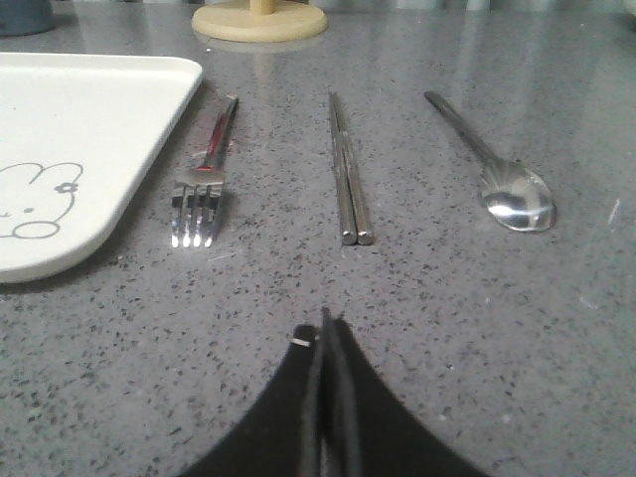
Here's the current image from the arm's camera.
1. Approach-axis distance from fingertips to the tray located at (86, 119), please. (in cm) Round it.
Ignoring sideways offset, the tray located at (86, 119) is ahead of the fingertips along the tool axis by 24 cm.
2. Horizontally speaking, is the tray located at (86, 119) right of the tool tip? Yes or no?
no
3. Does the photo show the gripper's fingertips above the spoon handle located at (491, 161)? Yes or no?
No.
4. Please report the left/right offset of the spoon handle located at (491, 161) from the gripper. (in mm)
To line the gripper up with the spoon handle located at (491, 161), it needs to move 99 mm to the right.
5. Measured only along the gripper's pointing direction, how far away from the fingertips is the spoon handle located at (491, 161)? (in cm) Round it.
For the fingertips to be even with the spoon handle located at (491, 161), the arm must advance 19 cm.
